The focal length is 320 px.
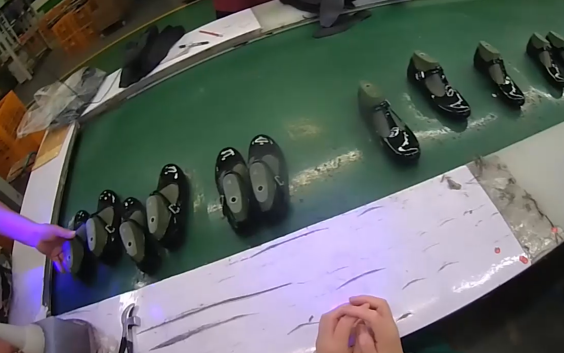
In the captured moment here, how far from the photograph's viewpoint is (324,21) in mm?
1086

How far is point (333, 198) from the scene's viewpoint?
0.66 metres

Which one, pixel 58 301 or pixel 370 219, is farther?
pixel 58 301

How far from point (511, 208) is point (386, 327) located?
34.6cm

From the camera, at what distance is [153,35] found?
3.907 feet

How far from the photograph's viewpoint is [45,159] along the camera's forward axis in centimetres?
106.2

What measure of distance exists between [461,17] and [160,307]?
1349 mm

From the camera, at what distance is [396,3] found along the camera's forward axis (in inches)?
43.21

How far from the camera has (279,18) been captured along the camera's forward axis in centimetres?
113.1

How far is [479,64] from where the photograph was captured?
0.77 m

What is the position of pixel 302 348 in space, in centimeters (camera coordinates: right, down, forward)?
(2.8, 27.1, 44.3)

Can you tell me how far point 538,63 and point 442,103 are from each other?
0.53 m

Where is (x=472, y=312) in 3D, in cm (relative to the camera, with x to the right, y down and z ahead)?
(68.7, 49.0, 91.0)

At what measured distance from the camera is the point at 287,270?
52.7 cm

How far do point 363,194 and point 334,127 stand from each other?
0.21m

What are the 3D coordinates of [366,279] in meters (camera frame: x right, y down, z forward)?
(0.139, 0.170, 0.484)

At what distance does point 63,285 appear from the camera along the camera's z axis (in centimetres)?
66.6

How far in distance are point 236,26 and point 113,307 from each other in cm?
109.3

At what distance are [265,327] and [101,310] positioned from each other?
1.316 feet
